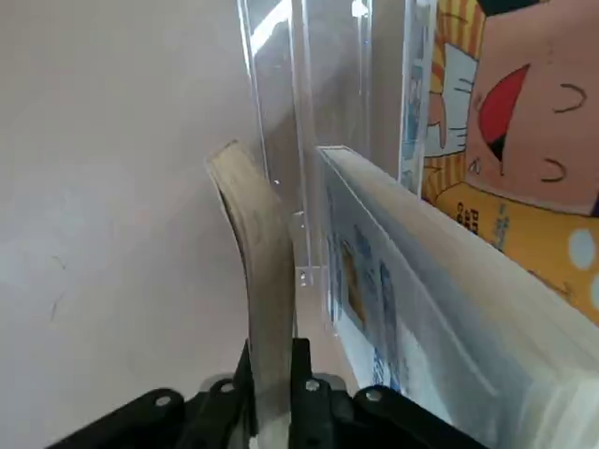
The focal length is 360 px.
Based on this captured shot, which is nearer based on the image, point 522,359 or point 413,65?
point 522,359

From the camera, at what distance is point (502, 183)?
0.131m

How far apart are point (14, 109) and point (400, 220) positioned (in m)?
0.402

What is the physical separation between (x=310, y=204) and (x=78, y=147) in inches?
9.91

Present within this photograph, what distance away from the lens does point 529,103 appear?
0.114 metres

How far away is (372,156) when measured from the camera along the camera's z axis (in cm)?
37.8

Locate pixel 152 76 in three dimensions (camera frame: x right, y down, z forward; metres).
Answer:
(-0.142, -0.144, 0.345)

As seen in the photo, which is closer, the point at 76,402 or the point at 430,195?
the point at 430,195

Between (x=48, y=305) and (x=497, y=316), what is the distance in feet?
1.777

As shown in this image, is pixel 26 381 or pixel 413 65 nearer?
pixel 413 65

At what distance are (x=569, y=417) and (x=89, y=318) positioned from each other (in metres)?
0.533

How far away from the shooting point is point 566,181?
10.5 cm

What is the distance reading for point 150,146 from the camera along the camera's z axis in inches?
14.78

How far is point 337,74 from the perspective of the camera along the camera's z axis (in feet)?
1.121

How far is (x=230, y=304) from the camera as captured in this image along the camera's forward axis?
0.469 meters

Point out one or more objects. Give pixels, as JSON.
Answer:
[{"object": "transparent acrylic tiered rack", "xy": [304, 123]}]

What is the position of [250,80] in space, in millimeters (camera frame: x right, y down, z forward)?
(-48, -139, 346)

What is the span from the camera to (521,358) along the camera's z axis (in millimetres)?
87
